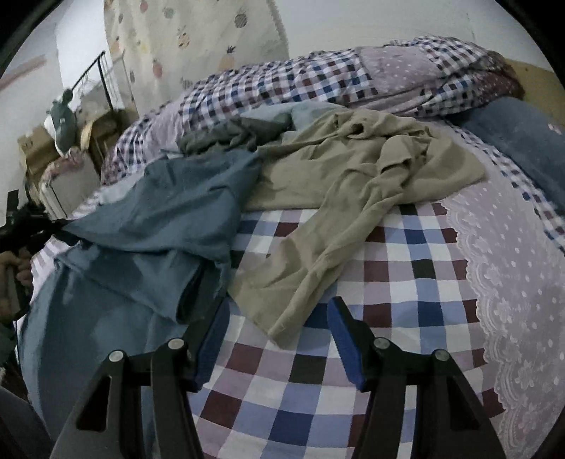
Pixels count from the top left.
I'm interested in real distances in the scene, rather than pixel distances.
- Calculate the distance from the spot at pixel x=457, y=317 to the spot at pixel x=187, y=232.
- 0.289 m
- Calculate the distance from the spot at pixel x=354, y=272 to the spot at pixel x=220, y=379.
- 0.148 m
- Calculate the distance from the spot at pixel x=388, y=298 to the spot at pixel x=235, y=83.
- 0.759 m
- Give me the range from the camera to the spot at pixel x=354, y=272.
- 0.194 m
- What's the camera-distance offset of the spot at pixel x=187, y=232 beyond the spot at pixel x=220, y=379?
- 0.104 m
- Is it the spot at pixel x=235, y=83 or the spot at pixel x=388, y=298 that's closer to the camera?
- the spot at pixel x=388, y=298
